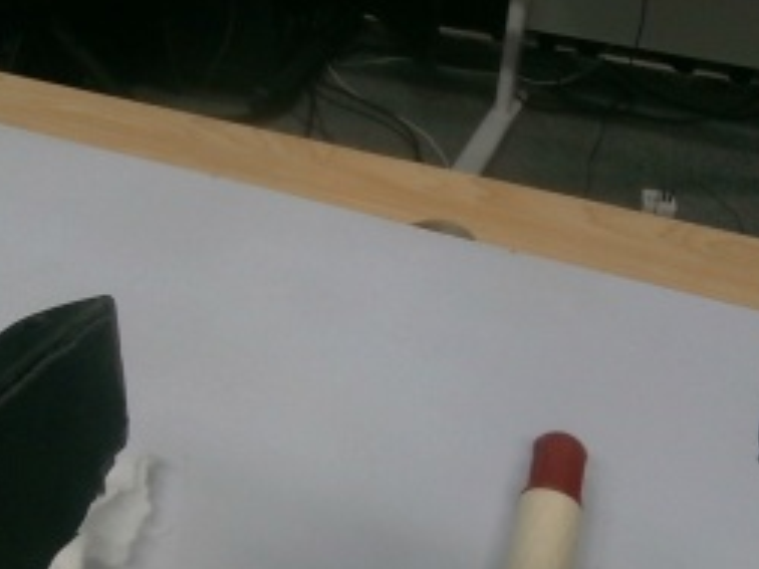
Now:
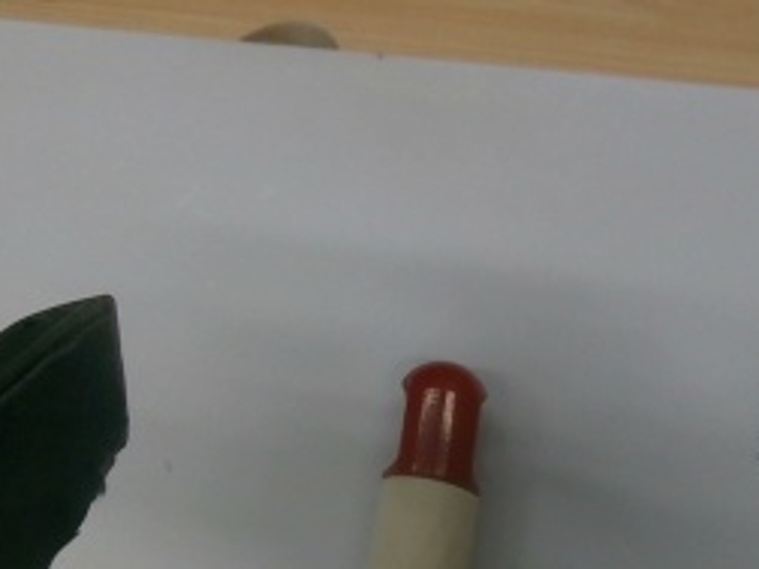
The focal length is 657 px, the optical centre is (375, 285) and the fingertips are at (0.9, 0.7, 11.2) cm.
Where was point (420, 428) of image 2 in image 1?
[548, 463]
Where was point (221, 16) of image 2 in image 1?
[396, 208]
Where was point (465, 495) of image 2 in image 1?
[575, 506]
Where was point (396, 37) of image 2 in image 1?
[517, 241]
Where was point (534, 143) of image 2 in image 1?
[616, 321]
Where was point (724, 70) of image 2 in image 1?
[743, 299]
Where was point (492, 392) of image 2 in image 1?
[590, 458]
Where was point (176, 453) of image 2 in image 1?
[378, 470]
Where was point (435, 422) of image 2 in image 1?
[558, 461]
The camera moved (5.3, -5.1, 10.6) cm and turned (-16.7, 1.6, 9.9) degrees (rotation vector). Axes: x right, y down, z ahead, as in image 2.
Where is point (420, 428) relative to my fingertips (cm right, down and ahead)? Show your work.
In image 1: (548, 463)
Lens distortion: small
With the camera's turn undone = (548, 463) rotated by (16.7, -1.6, -9.9) degrees = (535, 238)
Disparity in y = 238 - 428 = -190 px
Pixels from centre = 238 - 285 = -47 px
Depth = (focal length * move down - pixels from centre * move ahead) / disparity = (657 * (-5.1) - (-47) * 10.6) / (-190) = (-3350.7 - (-498.2)) / (-190) = -2852.5 / (-190) = 15.0 cm
Right of the camera = (x - centre x) * depth / focal length = (420 - 375) * 15.0 / 657 = 1.0 cm
Down from the camera = (y - centre y) * depth / focal length = (428 - 285) * 15.0 / 657 = 3.3 cm
Offset = (right, down, depth) - fingertips = (1.0, 3.3, 15.0) - (0.9, 0.7, 11.2) = (0.1, 2.6, 3.8) cm
Between the fingers? no
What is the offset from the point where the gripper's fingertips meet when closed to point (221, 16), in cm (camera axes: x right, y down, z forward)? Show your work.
In image 1: (396, 208)
Lens distortion: small
With the camera's turn undone = (396, 208) rotated by (16.7, -1.6, -9.9) degrees = (346, 1)
Disparity in x = 346 - 221 = 125 px
Pixels from centre = 346 - 375 = -29 px
Depth = (focal length * move right - pixels from centre * move ahead) / disparity = (657 * 5.3 - (-29) * 10.6) / 125 = (3482.1 - (-307.4)) / 125 = 3789.5 / 125 = 30.3 cm
Right of the camera = (x - centre x) * depth / focal length = (221 - 375) * 30.3 / 657 = -7.1 cm
Down from the camera = (y - centre y) * depth / focal length = (16 - 285) * 30.3 / 657 = -12.4 cm
Offset = (right, down, depth) - fingertips = (-7.1, -12.4, 30.3) - (0.9, 0.7, 11.2) = (-8.0, -13.1, 19.1) cm
Between the fingers? no
